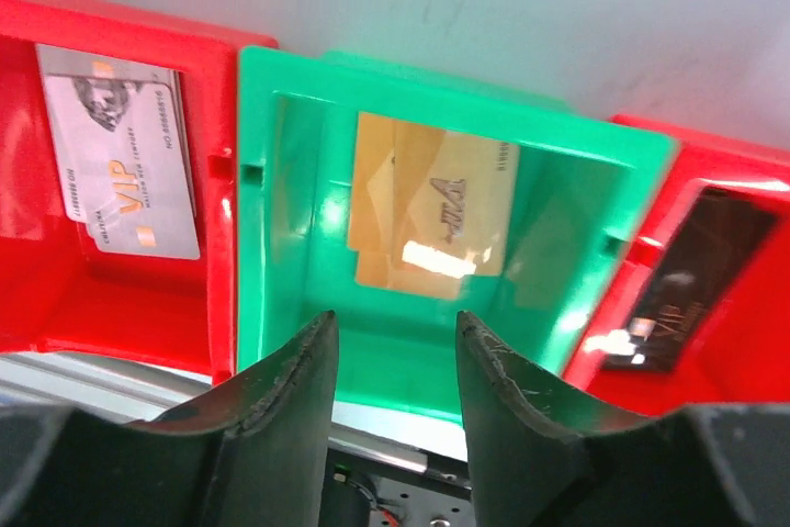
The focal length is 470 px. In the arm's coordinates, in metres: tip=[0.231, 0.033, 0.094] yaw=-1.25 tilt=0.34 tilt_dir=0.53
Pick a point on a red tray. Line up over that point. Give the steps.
Red tray: pixel (34, 293)
Going straight down, the gripper lands at: (410, 207)
Error right in the image ≈ -0.180 m
Error up in the image ≈ -0.036 m
Image right, in the arm's axes = (cos(yaw), sin(yaw)) = (cos(-1.25), sin(-1.25)) = (0.315, -0.949)
Image up, in the arm's axes = (-sin(yaw), cos(yaw)) = (0.949, 0.315)
Move = error right * image right + error up * image up = -0.180 * (0.315, -0.949) + (-0.036) * (0.949, 0.315) = (-0.091, 0.159) m
New position = tip + move = (0.231, 0.033) + (-0.091, 0.159) = (0.140, 0.192) m
Length of the move = sqrt((-0.091)^2 + 0.159^2) = 0.183 m
Lined up before moving (within 0.02 m)? 0.183 >= 0.02, so no
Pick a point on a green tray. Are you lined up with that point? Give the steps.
Green tray: pixel (619, 153)
Going straight down, the gripper lands at: (410, 207)
Error right in the image ≈ 0.061 m
Error up in the image ≈ 0.051 m
Image right, in the arm's axes = (cos(yaw), sin(yaw)) = (cos(-1.25), sin(-1.25)) = (0.315, -0.949)
Image up, in the arm's axes = (-sin(yaw), cos(yaw)) = (0.949, 0.315)
Move = error right * image right + error up * image up = 0.061 * (0.315, -0.949) + 0.051 * (0.949, 0.315) = (0.068, -0.042) m
New position = tip + move = (0.231, 0.033) + (0.068, -0.042) = (0.299, -0.009) m
Length of the move = sqrt(0.068^2 + (-0.042)^2) = 0.080 m
Lined up (within 0.02 m)? 0.080 >= 0.02, so no
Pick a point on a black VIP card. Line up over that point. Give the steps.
Black VIP card: pixel (725, 227)
Going straight down, the gripper lands at: (410, 207)
Error right in the image ≈ 0.147 m
Error up in the image ≈ -0.007 m
Image right, in the arm's axes = (cos(yaw), sin(yaw)) = (cos(-1.25), sin(-1.25)) = (0.315, -0.949)
Image up, in the arm's axes = (-sin(yaw), cos(yaw)) = (0.949, 0.315)
Move = error right * image right + error up * image up = 0.147 * (0.315, -0.949) + (-0.007) * (0.949, 0.315) = (0.040, -0.142) m
New position = tip + move = (0.231, 0.033) + (0.040, -0.142) = (0.271, -0.109) m
Length of the move = sqrt(0.040^2 + (-0.142)^2) = 0.148 m
Lined up before moving (within 0.02 m)? 0.148 >= 0.02, so no
